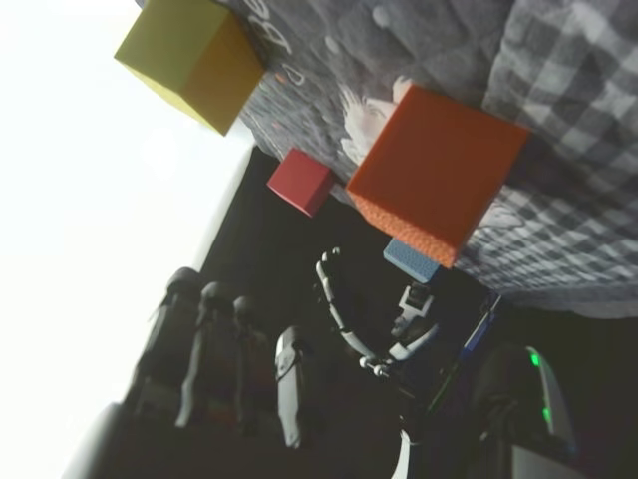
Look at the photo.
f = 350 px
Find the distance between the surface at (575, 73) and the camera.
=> It's about 8.8 cm away.
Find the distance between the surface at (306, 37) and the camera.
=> It's about 15.2 cm away.
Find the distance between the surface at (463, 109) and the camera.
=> It's about 12.9 cm away.
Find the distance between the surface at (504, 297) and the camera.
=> It's about 43.3 cm away.
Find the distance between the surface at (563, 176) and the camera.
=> It's about 13.0 cm away.
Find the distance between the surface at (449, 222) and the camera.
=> It's about 12.6 cm away.
